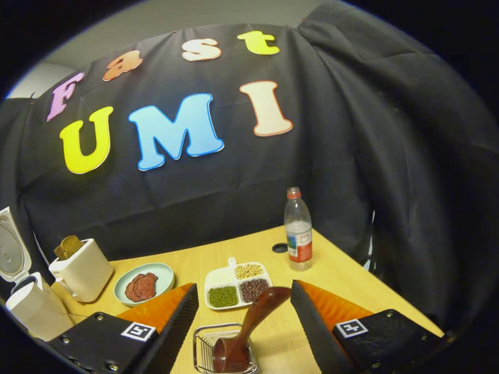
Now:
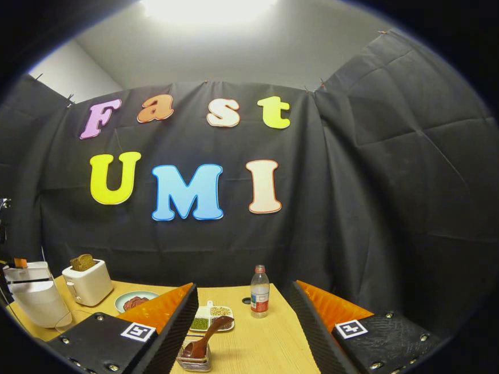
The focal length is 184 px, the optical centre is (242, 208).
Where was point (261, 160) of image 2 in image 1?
[256, 82]
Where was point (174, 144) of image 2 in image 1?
[149, 87]
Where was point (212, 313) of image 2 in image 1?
[238, 275]
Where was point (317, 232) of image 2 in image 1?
[341, 154]
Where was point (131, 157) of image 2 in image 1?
[102, 113]
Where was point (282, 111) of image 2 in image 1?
[268, 41]
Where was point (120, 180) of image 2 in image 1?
[95, 140]
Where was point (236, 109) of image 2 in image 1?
[215, 44]
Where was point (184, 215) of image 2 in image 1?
[176, 156]
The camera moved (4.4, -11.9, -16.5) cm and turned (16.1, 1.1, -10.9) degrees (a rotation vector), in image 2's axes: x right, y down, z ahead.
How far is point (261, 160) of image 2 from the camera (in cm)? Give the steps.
Match in image 1: (256, 82)
Lens distortion: too large to triangulate
Depth: about 91.6 cm
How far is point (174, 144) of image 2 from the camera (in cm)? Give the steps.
Match in image 1: (149, 87)
Lens distortion: too large to triangulate
Depth: about 85.7 cm
